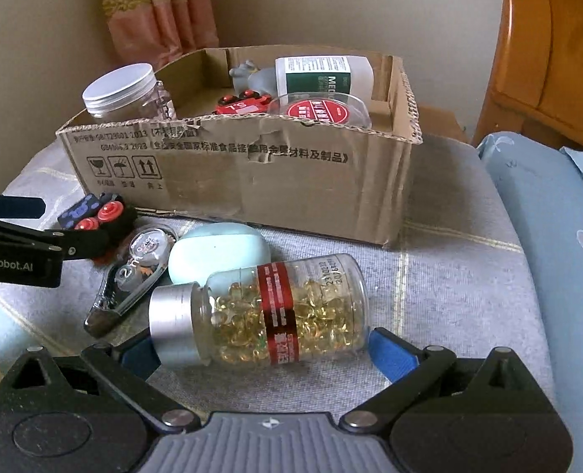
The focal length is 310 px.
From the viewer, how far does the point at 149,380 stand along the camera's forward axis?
0.134 m

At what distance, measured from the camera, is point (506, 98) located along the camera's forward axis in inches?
20.12

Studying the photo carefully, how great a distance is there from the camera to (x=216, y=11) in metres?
0.730

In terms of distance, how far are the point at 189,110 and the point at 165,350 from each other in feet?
1.001

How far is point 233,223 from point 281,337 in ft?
0.306

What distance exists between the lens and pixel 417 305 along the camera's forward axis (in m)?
0.166

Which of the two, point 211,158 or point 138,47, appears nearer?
point 211,158

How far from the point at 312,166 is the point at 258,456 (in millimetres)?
140

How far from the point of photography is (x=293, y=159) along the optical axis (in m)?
0.160

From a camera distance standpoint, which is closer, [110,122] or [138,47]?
[110,122]

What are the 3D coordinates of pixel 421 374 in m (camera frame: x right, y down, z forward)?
(0.036, 0.036, 0.073)

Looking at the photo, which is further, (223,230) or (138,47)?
(138,47)

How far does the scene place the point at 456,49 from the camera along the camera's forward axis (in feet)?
2.078

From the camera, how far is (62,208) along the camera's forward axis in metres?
0.232

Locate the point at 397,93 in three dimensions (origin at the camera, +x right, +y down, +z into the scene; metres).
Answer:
(0.099, -0.133, 0.254)

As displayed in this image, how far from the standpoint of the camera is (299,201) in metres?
0.180
